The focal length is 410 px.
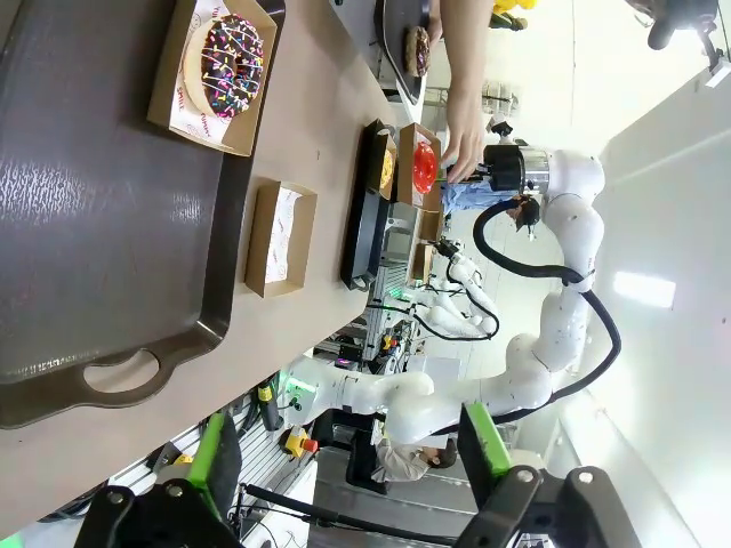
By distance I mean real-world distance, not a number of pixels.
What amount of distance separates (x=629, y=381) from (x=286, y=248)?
3052 millimetres

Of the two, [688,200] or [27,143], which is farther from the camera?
[688,200]

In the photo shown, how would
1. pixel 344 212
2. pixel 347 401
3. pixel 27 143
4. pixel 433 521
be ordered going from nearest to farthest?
1. pixel 27 143
2. pixel 344 212
3. pixel 347 401
4. pixel 433 521

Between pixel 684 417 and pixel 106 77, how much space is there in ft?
8.957

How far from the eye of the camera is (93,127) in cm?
22.5

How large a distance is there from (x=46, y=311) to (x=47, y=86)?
0.145 metres

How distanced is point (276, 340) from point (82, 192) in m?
0.421

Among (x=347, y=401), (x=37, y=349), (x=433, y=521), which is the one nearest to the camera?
(x=37, y=349)

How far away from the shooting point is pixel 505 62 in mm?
4242

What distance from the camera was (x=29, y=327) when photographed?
0.666 feet

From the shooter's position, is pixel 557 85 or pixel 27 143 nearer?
pixel 27 143

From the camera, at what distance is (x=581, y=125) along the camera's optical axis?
392.8 cm

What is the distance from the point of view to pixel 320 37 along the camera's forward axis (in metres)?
0.542

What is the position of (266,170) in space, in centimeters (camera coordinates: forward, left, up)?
(48.9, 12.1, 13.4)

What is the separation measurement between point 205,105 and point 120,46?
91 millimetres

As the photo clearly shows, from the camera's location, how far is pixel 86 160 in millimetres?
227

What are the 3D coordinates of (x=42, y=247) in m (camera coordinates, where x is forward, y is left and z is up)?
(0.206, 0.206, 0.021)

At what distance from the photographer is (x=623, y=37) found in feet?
11.604

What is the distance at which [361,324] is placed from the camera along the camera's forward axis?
276.9 centimetres

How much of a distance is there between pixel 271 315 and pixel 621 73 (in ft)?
16.141

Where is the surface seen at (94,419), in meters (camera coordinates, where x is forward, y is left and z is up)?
(0.268, 0.217, -0.113)

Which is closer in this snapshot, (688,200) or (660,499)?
(660,499)

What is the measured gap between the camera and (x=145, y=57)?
25.1 cm
